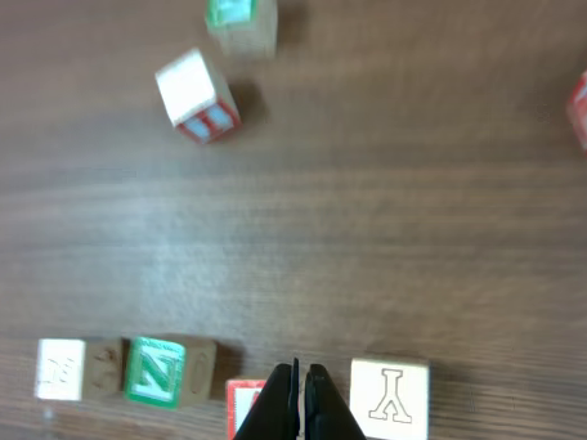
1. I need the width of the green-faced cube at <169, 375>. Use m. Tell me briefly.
I'd say 0.041 meters.
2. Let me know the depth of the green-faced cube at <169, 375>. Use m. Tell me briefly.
The green-faced cube at <169, 375> sits about 0.194 meters away.
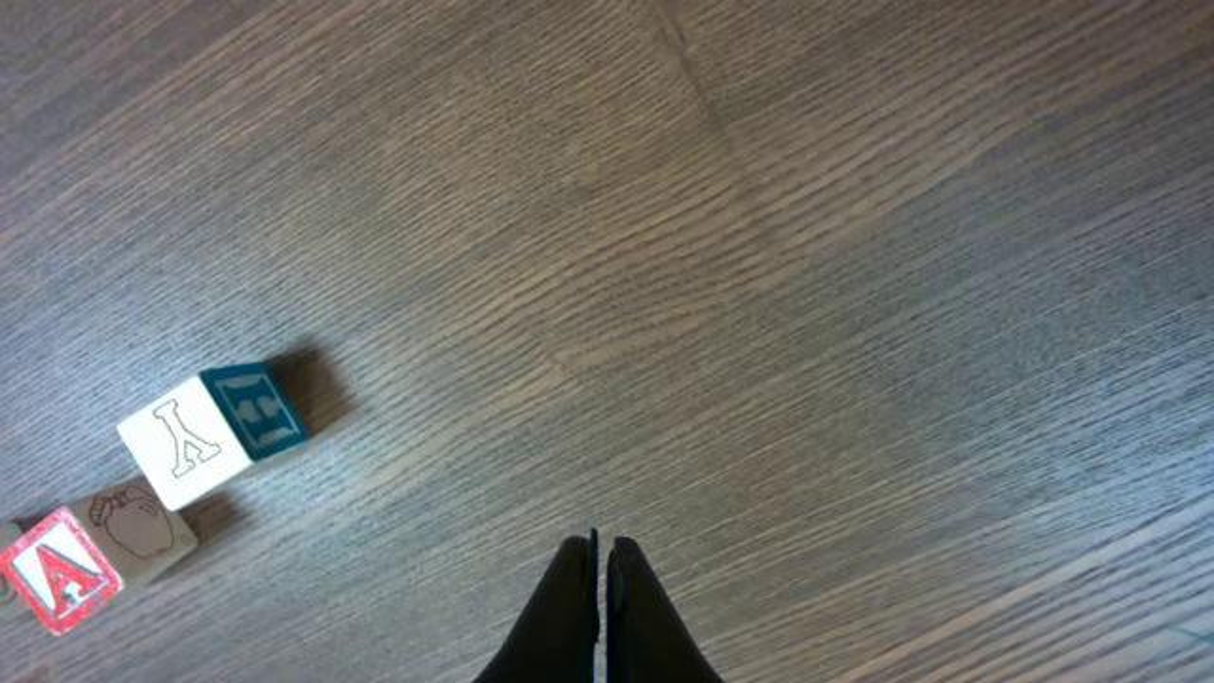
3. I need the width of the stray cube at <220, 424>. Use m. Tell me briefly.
I'd say 0.029 meters.
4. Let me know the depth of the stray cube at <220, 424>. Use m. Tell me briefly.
The stray cube at <220, 424> sits about 0.167 meters away.
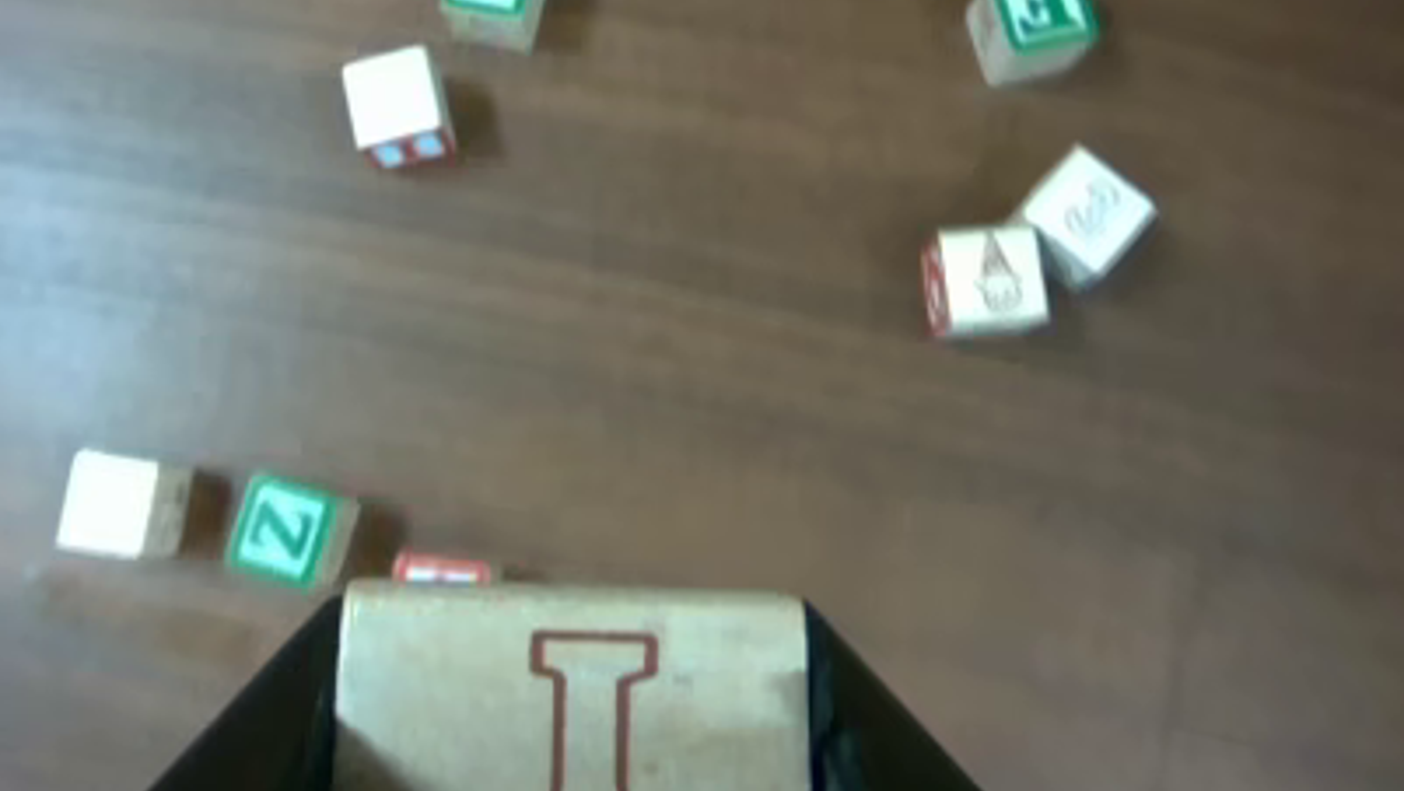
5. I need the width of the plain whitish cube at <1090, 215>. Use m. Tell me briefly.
I'd say 0.033 meters.
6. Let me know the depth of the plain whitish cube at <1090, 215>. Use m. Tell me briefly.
The plain whitish cube at <1090, 215> sits about 0.356 meters away.
